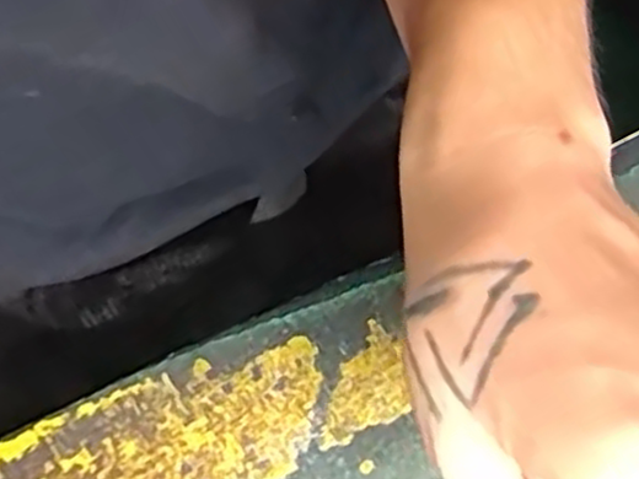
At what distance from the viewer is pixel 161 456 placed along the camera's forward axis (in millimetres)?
330

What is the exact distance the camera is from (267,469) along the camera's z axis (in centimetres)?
32.2

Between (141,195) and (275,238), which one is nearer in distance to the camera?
(141,195)

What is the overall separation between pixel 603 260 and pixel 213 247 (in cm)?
25.2

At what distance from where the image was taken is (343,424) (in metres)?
0.32

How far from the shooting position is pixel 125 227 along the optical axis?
37.2 centimetres

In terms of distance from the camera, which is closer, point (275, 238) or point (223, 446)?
point (223, 446)

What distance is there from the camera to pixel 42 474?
1.097ft

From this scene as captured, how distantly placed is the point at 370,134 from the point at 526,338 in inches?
9.71

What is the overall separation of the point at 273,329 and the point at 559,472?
184 mm

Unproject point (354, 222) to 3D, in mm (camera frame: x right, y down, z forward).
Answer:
(19, -8, 405)

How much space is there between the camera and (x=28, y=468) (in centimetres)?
33.5

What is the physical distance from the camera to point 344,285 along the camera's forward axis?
335 mm

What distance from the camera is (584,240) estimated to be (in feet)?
0.60

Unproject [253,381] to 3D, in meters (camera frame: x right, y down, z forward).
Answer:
(-0.022, 0.053, 0.331)

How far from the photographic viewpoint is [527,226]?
0.18 meters

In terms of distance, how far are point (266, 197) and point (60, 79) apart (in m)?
0.13

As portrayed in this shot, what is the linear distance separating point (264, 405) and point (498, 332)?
16.7cm

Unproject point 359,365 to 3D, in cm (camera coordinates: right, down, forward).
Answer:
(1.7, 4.8, 32.6)

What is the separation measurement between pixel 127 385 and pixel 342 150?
14.6 cm
